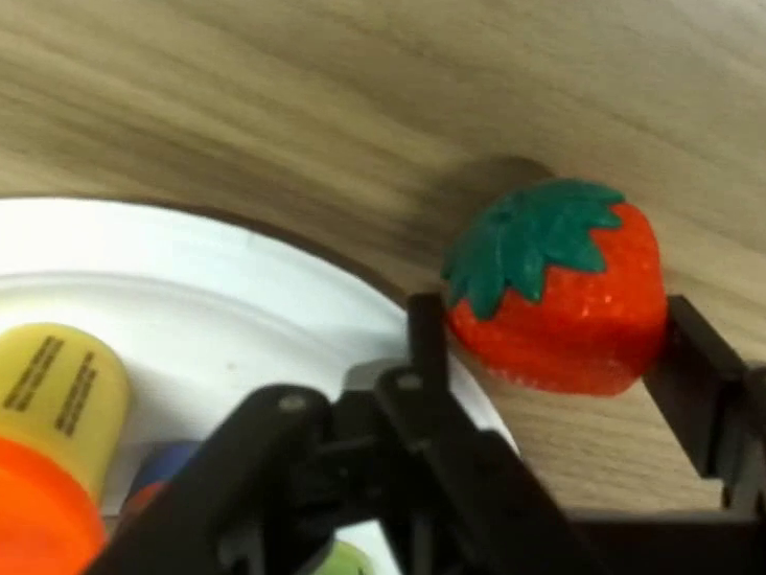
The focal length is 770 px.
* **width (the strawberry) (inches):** 1.7
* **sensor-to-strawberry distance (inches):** 5.6
